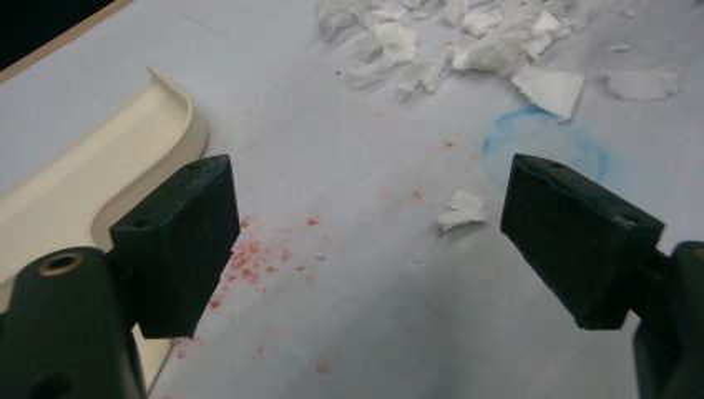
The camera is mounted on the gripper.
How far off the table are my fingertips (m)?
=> Approximately 0.04 metres.
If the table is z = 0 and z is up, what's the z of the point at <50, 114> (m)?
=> Approximately 0.00 metres.
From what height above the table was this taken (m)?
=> Approximately 0.13 metres.
